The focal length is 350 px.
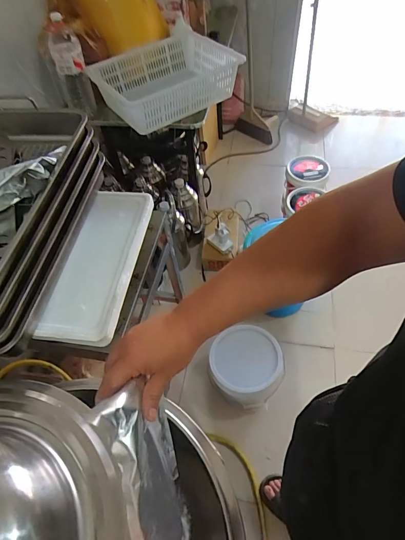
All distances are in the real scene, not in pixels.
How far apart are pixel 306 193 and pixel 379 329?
599mm

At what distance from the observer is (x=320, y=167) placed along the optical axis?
1.48 m

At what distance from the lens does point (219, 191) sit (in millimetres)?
1741

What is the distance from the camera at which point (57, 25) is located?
898mm

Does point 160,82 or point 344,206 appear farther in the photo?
point 160,82

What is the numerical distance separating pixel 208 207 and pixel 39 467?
1.42 metres

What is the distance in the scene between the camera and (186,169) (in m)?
1.53

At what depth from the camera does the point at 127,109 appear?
1.03 m

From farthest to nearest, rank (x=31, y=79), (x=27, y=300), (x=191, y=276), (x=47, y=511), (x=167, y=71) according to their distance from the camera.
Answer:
1. (x=191, y=276)
2. (x=167, y=71)
3. (x=31, y=79)
4. (x=27, y=300)
5. (x=47, y=511)

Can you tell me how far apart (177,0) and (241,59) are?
242 mm

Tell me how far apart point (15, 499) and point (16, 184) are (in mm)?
524

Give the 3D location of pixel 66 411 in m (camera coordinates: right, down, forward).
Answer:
(-0.229, 0.239, 0.595)

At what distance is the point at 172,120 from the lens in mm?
1137

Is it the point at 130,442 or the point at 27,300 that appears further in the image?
the point at 27,300

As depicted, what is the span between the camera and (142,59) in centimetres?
108.9

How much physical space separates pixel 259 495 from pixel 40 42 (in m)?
1.54

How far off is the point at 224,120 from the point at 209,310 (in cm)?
176.2

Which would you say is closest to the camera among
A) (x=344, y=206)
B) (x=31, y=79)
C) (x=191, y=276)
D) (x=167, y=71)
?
(x=344, y=206)

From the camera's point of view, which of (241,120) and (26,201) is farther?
(241,120)

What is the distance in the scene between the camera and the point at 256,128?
1.91 metres

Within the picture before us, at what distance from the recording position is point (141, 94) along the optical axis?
1225 mm

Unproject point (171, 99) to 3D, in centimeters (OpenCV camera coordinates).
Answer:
(-9.0, -50.6, 104.1)

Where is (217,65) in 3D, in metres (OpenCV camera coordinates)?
(0.047, -0.657, 1.131)
